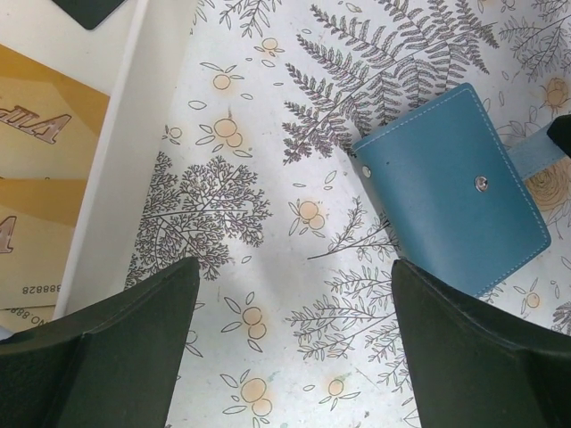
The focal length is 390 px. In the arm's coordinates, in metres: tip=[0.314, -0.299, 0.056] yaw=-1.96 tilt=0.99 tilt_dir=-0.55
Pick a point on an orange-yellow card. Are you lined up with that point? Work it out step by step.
Orange-yellow card: at (12, 116)
Going straight down, the gripper lands at: (274, 263)
Gap right in the image ~ -0.118 m
Gap up in the image ~ 0.064 m
Image right, in the arm's axes = (cos(yaw), sin(yaw)) = (cos(-1.96), sin(-1.96)) = (-0.379, -0.925)
Image up, in the arm's axes = (-sin(yaw), cos(yaw)) = (0.925, -0.379)
Move = gap right * image right + gap up * image up = -0.118 * (-0.379, -0.925) + 0.064 * (0.925, -0.379) = (0.104, 0.085) m
New position = tip + move = (0.314, -0.299) + (0.104, 0.085) = (0.418, -0.214) m
Distance to move = sqrt(0.104**2 + 0.085**2) = 0.134 m
Lined up (within 0.02 m)? 0.134 >= 0.02, so no
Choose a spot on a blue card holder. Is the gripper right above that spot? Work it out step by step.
Blue card holder: at (459, 205)
Going straight down, the gripper lands at: (274, 263)
Gap right in the image ~ 0.091 m
Gap up in the image ~ 0.030 m
Image right, in the arm's axes = (cos(yaw), sin(yaw)) = (cos(-1.96), sin(-1.96)) = (-0.379, -0.925)
Image up, in the arm's axes = (-sin(yaw), cos(yaw)) = (0.925, -0.379)
Move = gap right * image right + gap up * image up = 0.091 * (-0.379, -0.925) + 0.030 * (0.925, -0.379) = (-0.007, -0.096) m
New position = tip + move = (0.314, -0.299) + (-0.007, -0.096) = (0.307, -0.395) m
Distance to move = sqrt((-0.007)**2 + (-0.096)**2) = 0.096 m
Lined up (within 0.02 m)? 0.096 >= 0.02, so no
